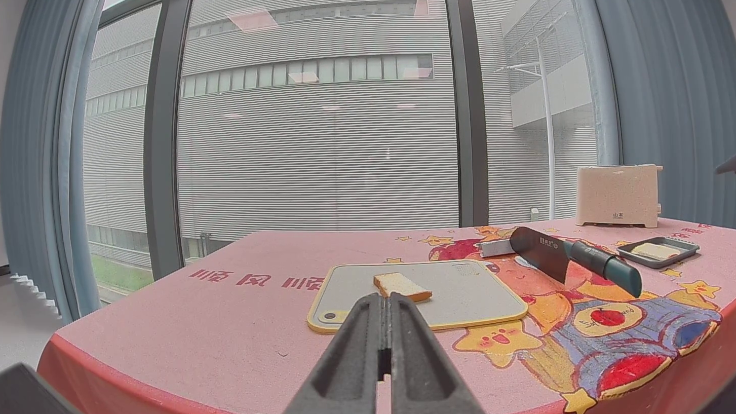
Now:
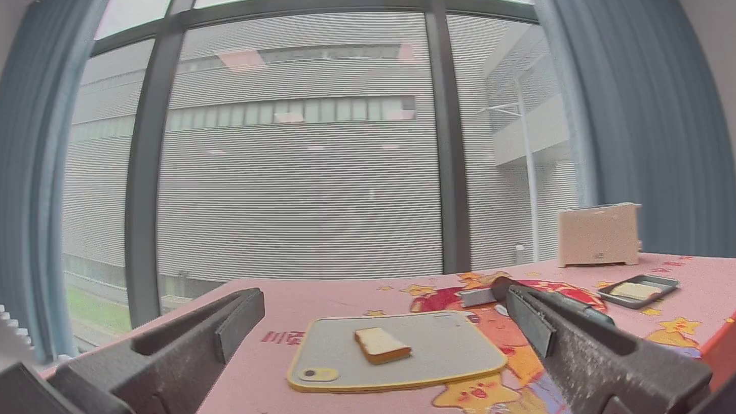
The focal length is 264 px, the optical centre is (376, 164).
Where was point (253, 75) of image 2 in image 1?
[265, 36]
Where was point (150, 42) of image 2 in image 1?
[157, 7]
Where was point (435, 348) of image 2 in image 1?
[455, 294]
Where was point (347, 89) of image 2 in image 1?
[362, 48]
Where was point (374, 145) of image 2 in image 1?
[390, 102]
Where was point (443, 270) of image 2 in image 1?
[461, 225]
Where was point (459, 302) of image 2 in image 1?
[478, 252]
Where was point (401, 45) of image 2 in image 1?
[417, 1]
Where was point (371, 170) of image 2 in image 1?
[388, 128]
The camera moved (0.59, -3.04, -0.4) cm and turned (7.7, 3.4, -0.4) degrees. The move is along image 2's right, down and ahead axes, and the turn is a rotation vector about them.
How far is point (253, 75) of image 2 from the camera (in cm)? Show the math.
Match in image 1: (265, 36)
Lens distortion: too large to triangulate
Depth by eye ≈ 123.2 cm
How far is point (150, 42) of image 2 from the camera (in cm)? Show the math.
Match in image 1: (157, 7)
Lens distortion: too large to triangulate
Depth by eye ≈ 120.5 cm
